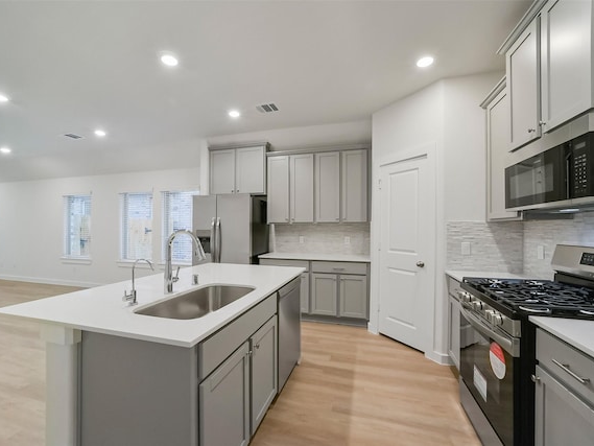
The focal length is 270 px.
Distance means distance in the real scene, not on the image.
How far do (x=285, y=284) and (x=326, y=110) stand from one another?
7.94ft

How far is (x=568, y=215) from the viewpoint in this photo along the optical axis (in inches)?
78.1

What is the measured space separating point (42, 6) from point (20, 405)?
2.93 m

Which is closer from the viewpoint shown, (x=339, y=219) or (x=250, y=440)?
(x=250, y=440)

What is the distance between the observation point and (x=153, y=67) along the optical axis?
2.48 m

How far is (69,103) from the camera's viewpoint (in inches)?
127

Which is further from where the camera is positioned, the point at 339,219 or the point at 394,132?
the point at 339,219

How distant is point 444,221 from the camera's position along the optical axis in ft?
8.82

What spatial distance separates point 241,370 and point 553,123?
222 cm

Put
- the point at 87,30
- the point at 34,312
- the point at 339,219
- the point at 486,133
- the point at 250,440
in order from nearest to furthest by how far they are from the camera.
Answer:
the point at 34,312
the point at 250,440
the point at 87,30
the point at 486,133
the point at 339,219

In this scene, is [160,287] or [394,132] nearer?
[160,287]

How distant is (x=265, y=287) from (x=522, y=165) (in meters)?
1.98

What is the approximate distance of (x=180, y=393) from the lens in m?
1.05

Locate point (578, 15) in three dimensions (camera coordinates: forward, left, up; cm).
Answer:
(136, -140, 103)

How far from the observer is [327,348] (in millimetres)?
2999

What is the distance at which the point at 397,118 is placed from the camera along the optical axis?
3.17 meters

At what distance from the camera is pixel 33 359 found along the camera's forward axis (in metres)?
2.67

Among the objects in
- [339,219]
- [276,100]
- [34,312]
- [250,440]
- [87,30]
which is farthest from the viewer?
[339,219]

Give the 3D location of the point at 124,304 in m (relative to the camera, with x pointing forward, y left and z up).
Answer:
(1.41, 0.93, -0.44)

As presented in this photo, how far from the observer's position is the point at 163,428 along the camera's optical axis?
1.07m

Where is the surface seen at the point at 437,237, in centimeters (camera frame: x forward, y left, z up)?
(272, -141, -15)

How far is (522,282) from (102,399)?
262cm

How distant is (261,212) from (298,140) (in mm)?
1296
